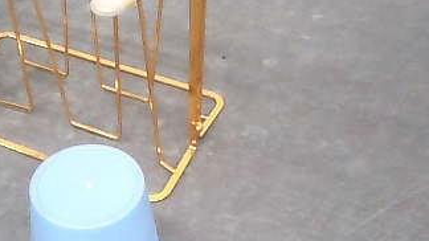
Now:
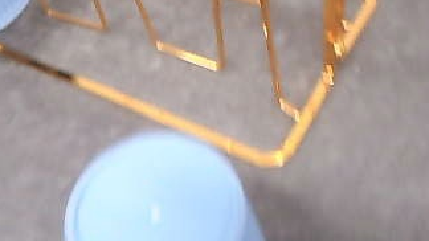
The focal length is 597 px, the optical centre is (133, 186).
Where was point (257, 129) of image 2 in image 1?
[145, 178]
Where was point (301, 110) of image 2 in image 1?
[175, 167]
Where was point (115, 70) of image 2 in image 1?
[39, 138]
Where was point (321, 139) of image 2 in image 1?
[188, 185]
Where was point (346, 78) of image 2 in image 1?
[204, 149]
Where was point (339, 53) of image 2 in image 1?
[199, 132]
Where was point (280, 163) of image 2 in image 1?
[161, 199]
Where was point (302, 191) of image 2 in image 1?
[176, 217]
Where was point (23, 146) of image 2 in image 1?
out of view
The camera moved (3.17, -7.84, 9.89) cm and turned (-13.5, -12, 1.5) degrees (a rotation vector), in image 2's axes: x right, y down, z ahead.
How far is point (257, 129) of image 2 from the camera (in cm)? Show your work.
Same point in image 1: (145, 178)
Lens distortion: small
With the camera's turn undone = (145, 178) rotated by (13.5, 12, -1.5) degrees = (273, 29)
Parallax in y = 29 − 129 = -100 px
Pixels from centre = 29 − 186 = -157 px
Depth = (focal length × move down − pixels from centre × move ahead) ÷ parallax = (597 × (-7.84) − (-157) × 9.89) ÷ (-100) = (-4680.48 − (-1552.73)) ÷ (-100) = -3127.75 ÷ (-100) = 31.3 cm
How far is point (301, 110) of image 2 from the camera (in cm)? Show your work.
Same point in image 1: (175, 167)
Lens distortion: small
With the camera's turn undone = (175, 167) rotated by (13.5, 12, -1.5) degrees = (307, 15)
Parallax in y = 15 − 110 = -95 px
Pixels from centre = 15 − 186 = -171 px
Depth = (focal length × move down − pixels from centre × move ahead) ÷ parallax = (597 × (-7.84) − (-171) × 9.89) ÷ (-95) = (-4680.48 − (-1691.19)) ÷ (-95) = -2989.29 ÷ (-95) = 31.5 cm
